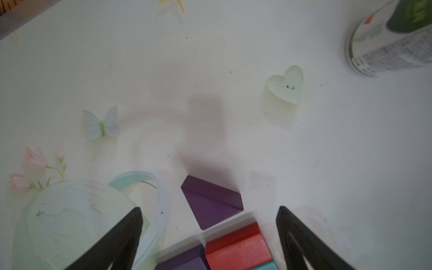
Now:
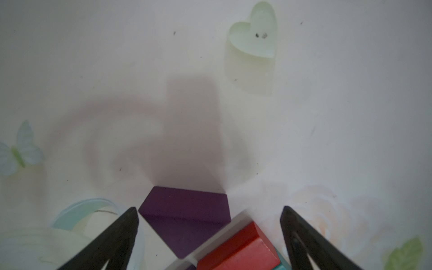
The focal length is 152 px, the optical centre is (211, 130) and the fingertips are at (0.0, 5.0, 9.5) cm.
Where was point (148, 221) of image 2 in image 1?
[184, 194]
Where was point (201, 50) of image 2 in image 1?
[246, 87]
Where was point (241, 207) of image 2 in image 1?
[250, 208]
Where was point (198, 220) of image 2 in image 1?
[221, 204]
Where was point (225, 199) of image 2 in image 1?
[239, 196]
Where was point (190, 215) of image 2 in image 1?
[216, 199]
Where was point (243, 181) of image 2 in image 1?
[255, 188]
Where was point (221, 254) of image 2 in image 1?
[227, 240]
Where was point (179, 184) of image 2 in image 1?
[206, 177]
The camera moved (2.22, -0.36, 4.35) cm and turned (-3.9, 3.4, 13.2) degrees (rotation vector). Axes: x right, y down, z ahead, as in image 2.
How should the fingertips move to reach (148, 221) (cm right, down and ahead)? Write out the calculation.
Match in image 1: (184, 194)
Lens distortion: small
Without the rotation = (184, 194) rotated by (3.9, -3.4, -13.2) degrees = (190, 188)
Disparity in x = 190 - 148 = 42 px
Pixels from centre = 190 - 211 = -21 px
Depth = (focal length × move right - pixels from centre × move ahead) / disparity = (152 × 2.22 - (-21) × 4.35) / 42 = (337.44 - (-91.35)) / 42 = 428.79 / 42 = 10.2 cm
Right of the camera ≈ -4.2 cm
Down from the camera ≈ 5.7 cm
Offset = (right, down, depth) - fingertips = (-4.2, 5.7, 10.2) - (0.0, 5.0, 9.5) = (-4.2, 0.7, 0.7) cm
Would closing now pinch that exact spot? maybe
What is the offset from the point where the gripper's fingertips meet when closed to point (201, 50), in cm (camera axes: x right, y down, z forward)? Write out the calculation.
Match in image 1: (246, 87)
Lens distortion: small
Without the rotation = (246, 87) rotated by (3.9, -3.4, -13.2) degrees = (225, 70)
Disparity in x = 225 - 201 = 24 px
Pixels from centre = 225 - 211 = 14 px
Depth = (focal length × move right - pixels from centre × move ahead) / disparity = (152 × 2.22 - 14 × 4.35) / 24 = (337.44 - 60.9) / 24 = 276.54 / 24 = 11.5 cm
Right of the camera ≈ -0.7 cm
Down from the camera ≈ -5.7 cm
Offset = (right, down, depth) - fingertips = (-0.7, -5.7, 11.5) - (0.0, 5.0, 9.5) = (-0.7, -10.7, 2.0) cm
Would closing now pinch that exact spot? no
